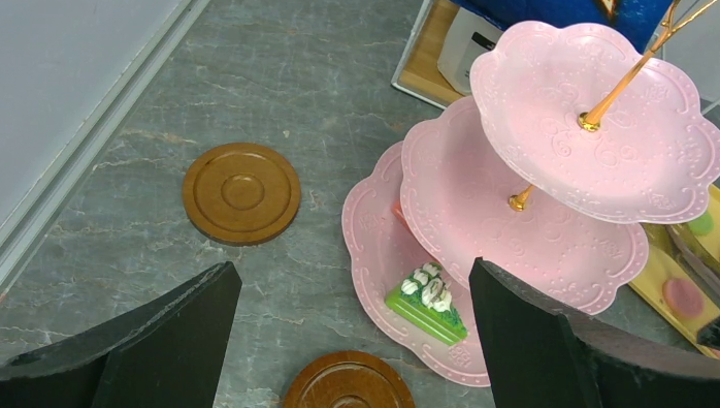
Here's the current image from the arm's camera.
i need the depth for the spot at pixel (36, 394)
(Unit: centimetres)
In this image, the depth of the spot at pixel (36, 394) is roughly 5 centimetres.
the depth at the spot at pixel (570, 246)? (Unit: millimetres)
The distance from the camera to the spot at pixel (570, 246) is 348 millimetres.
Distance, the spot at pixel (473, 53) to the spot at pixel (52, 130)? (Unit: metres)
The segment joining the spot at pixel (473, 53) and the spot at pixel (52, 130) has a length of 0.45 metres.
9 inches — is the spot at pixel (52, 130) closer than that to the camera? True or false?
False
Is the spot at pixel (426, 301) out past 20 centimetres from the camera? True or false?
True
